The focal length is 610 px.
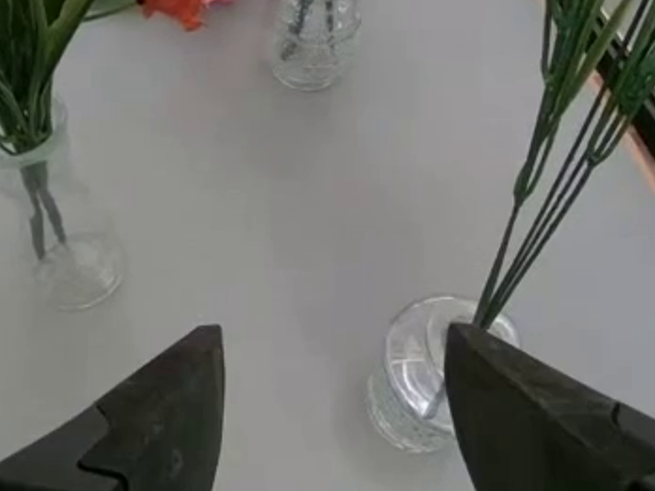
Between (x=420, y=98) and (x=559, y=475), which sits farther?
(x=420, y=98)

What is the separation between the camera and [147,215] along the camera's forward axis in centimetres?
40.2

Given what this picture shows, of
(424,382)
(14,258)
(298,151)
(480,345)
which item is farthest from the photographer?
(298,151)

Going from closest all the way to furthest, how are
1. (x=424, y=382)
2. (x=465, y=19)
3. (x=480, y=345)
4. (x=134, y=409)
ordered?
(x=134, y=409)
(x=480, y=345)
(x=424, y=382)
(x=465, y=19)

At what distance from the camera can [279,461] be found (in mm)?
337

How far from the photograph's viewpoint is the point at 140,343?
0.358 m

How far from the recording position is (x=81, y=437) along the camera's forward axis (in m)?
0.063

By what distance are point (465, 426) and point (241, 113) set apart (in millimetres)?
392

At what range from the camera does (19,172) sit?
24.9 centimetres

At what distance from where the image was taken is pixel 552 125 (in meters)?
0.223

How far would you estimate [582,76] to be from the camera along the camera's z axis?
8.40 inches

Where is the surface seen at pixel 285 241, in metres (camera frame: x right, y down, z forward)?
(-0.030, -0.003, 0.407)

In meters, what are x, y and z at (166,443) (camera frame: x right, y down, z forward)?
(-0.018, 0.022, 0.068)

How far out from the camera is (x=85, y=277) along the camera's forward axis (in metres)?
0.372

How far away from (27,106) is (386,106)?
321 millimetres

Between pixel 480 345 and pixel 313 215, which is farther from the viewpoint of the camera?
pixel 313 215

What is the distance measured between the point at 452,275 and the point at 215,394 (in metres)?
0.337

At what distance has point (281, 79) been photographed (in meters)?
0.477

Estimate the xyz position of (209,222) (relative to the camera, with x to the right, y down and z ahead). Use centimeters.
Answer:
(-8.0, -1.5, 40.6)

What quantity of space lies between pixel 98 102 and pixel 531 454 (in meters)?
0.436

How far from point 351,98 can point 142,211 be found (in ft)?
0.615

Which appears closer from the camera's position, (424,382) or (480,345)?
(480,345)

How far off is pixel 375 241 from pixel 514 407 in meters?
0.337
